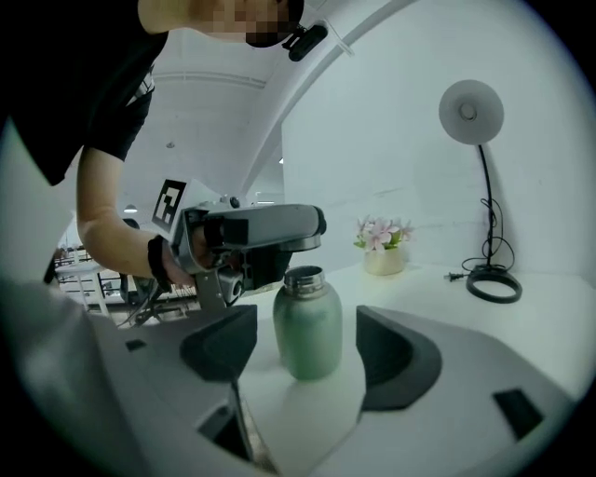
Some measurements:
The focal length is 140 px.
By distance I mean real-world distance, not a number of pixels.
direct distance point [214, 171]–point [310, 307] - 5.820 m.
camera-to-point [310, 307] distance - 0.111 m.
farther one between point [389, 215] and point [254, 271] - Point [389, 215].
point [278, 316] camera distance - 0.120 m.
point [313, 345] camera depth - 0.108 m.
point [389, 215] ↔ point [254, 271] distance - 0.575 m.
